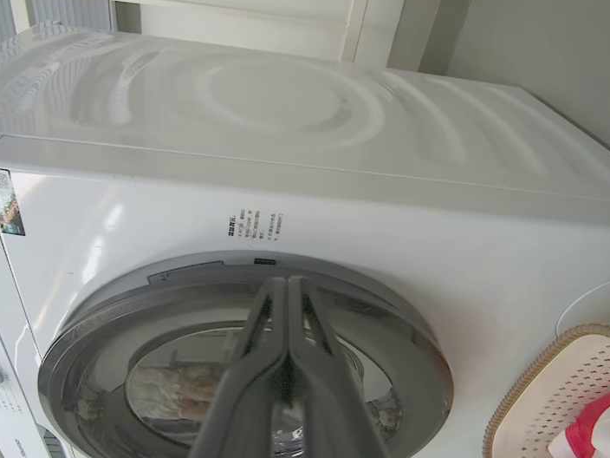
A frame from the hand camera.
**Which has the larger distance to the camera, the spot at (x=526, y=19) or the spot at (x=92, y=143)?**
the spot at (x=526, y=19)

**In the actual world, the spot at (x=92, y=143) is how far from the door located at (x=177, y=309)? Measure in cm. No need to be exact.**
17 cm

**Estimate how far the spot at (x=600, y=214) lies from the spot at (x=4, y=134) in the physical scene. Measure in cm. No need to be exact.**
54 cm

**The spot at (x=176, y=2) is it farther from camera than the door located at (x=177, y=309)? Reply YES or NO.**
YES

